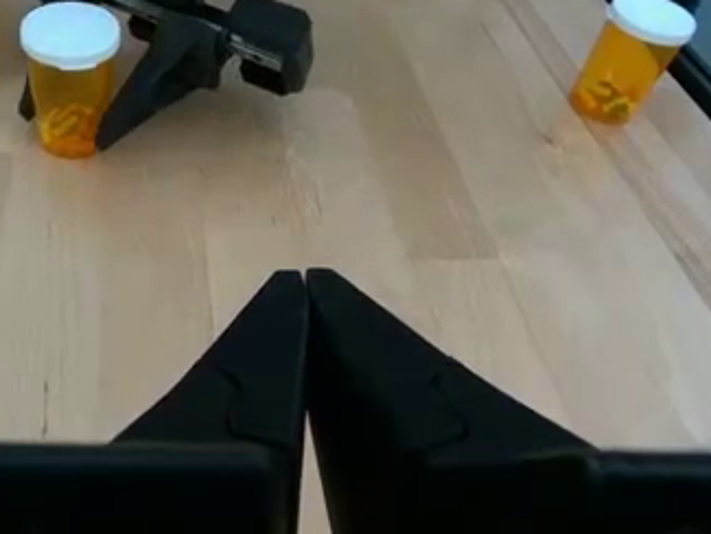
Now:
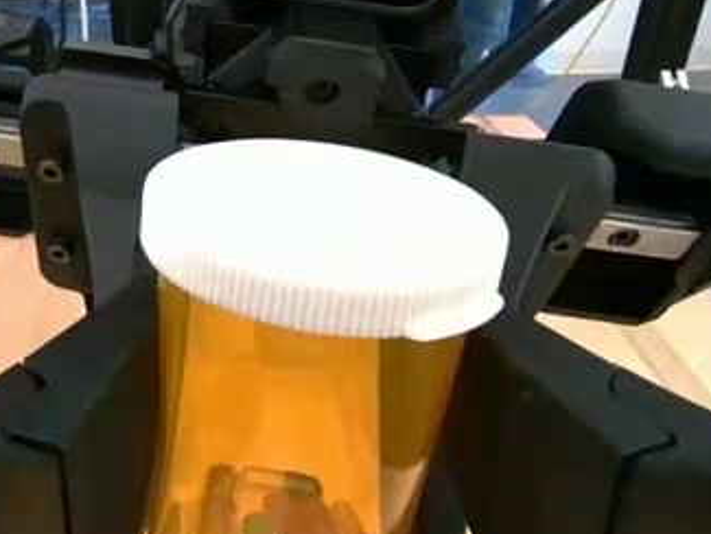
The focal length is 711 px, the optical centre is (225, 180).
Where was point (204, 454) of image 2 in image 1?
moved
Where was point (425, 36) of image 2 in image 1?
moved
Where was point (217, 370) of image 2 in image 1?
moved
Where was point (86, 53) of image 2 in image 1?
moved
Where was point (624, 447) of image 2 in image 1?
on the gripper
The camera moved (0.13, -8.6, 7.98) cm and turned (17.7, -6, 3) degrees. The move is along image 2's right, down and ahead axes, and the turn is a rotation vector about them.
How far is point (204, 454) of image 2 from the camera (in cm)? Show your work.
In image 1: it moved, so can't triangulate
Estimated depth ≈ 8.2 cm
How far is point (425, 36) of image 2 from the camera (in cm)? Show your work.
In image 1: it moved, so can't triangulate
Estimated depth ≈ 14.7 cm
